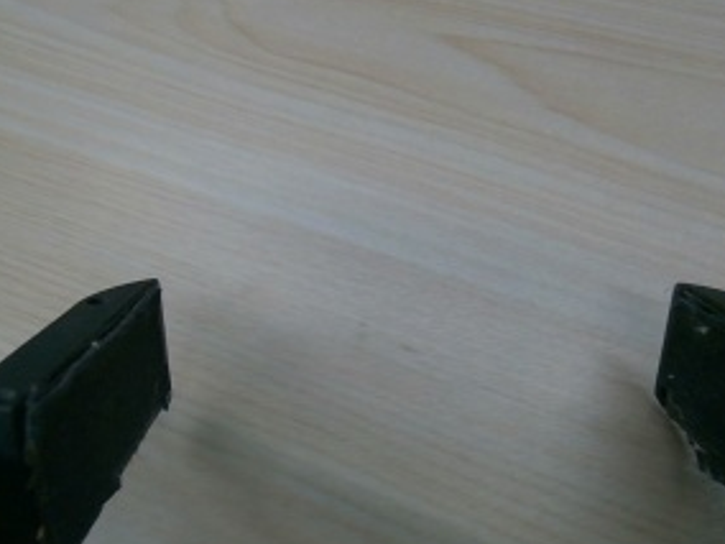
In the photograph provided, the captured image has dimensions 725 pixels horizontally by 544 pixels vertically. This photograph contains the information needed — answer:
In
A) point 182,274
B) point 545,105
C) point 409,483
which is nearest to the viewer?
point 409,483

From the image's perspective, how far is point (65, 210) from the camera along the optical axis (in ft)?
0.438

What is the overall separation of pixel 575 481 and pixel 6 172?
0.150 meters

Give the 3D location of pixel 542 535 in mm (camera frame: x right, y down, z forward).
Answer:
(33, 48, 101)

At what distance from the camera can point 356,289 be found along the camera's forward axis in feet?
0.410

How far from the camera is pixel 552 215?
0.132 meters

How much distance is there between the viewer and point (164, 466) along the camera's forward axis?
0.351 feet

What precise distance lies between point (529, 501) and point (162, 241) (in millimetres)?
97

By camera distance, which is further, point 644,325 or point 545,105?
point 545,105

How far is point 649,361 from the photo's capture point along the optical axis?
0.115 metres

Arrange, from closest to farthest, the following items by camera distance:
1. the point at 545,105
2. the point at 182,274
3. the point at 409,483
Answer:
the point at 409,483, the point at 182,274, the point at 545,105

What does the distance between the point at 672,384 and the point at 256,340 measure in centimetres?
7.9

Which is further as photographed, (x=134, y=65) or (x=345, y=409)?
(x=134, y=65)

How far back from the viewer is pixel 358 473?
0.107 m

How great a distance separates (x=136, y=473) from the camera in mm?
106

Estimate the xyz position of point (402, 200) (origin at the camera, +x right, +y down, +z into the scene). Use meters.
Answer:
(0.010, -0.017, 0.136)

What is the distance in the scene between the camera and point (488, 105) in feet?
0.488

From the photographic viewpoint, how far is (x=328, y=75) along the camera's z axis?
15.3 centimetres

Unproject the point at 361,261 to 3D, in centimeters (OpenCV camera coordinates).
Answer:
(0.0, -0.2, 12.8)

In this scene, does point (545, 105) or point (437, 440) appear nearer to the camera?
point (437, 440)

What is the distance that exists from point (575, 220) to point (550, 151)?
0.021 m

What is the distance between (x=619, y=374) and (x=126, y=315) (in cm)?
9.4

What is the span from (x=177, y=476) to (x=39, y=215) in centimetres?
7.3
